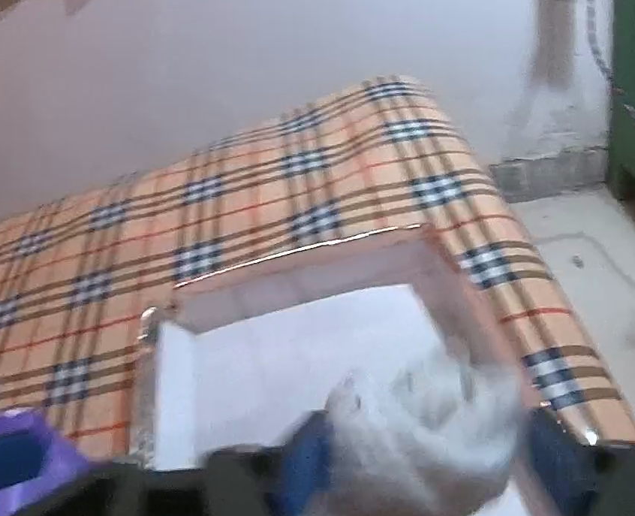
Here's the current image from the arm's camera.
Question: Checking: how far is the point at <450, 414> from my camera right now? Use centimetres. Just the number.
Answer: 11.7

Question: Where along the depth axis is the plaid bedcover @ <50, 271>, counting from the camera? Use centimetres. Just the number.
Answer: 47.8

Question: Distance from camera to the point at <374, 119> minus distance to the point at <225, 443>: what is it? Use centimetres. Just the number.
Answer: 24.7

Question: Estimate, in the real 3D scene, the distance from the plaid bedcover @ <50, 271> to the point at <450, 414>. Use centimetres. Just the number.
Answer: 45.7

